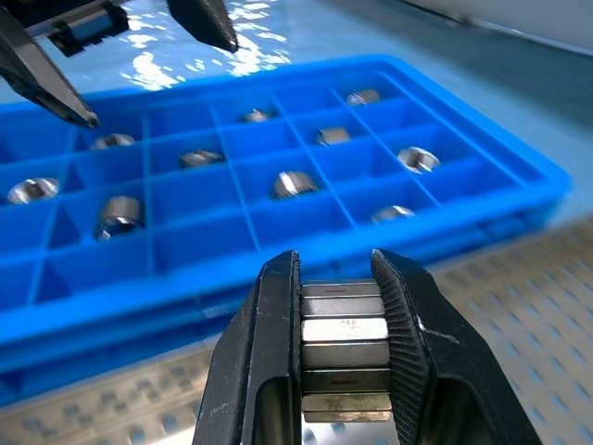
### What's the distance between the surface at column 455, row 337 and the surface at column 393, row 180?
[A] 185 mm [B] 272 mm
[A] 185 mm

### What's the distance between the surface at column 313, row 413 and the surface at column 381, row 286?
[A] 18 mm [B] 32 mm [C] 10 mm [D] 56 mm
[B] 32 mm

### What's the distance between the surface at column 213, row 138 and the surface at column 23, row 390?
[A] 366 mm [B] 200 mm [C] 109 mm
[B] 200 mm

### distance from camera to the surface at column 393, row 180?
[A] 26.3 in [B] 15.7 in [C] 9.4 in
[C] 9.4 in

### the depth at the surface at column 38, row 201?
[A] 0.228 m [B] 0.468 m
[A] 0.228 m

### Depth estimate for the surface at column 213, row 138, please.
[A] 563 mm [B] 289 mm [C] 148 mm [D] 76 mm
[B] 289 mm

